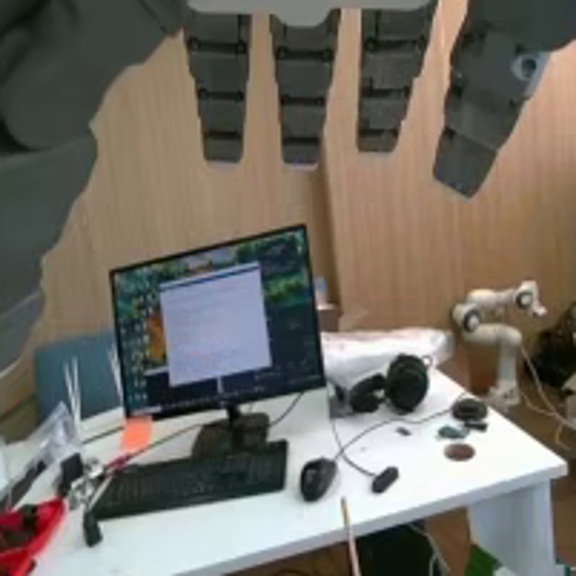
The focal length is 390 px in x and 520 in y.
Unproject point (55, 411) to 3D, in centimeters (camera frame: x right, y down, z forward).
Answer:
(-63.4, 25.4, 105.6)

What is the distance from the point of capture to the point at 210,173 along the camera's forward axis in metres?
2.781

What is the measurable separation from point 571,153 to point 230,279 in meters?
2.903

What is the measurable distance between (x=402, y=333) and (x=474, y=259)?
192.0 centimetres

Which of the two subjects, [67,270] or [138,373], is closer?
[138,373]

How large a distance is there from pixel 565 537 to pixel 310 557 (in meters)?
1.160

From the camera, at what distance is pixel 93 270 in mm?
2753

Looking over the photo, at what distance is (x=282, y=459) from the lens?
2.927ft

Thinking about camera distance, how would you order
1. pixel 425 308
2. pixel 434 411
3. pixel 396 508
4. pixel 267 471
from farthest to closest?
pixel 425 308 → pixel 434 411 → pixel 267 471 → pixel 396 508

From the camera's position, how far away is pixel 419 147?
2.683 meters

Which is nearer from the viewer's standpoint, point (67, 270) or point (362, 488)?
point (362, 488)

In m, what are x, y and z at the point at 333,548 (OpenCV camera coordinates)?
(0.207, 0.890, 1.760)

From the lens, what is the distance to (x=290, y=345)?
3.366 feet

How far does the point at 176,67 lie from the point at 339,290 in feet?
5.314

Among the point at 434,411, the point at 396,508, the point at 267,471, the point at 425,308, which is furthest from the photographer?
the point at 425,308

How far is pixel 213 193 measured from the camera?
279.1 cm

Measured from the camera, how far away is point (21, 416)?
97.28 inches

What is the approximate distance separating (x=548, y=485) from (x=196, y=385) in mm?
804

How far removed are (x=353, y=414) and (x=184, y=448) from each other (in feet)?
1.520

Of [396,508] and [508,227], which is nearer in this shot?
[396,508]

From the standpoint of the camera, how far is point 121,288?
3.506 feet

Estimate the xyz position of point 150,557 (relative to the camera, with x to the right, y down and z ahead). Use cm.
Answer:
(-25.4, 37.4, 71.2)

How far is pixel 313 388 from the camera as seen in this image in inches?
40.08
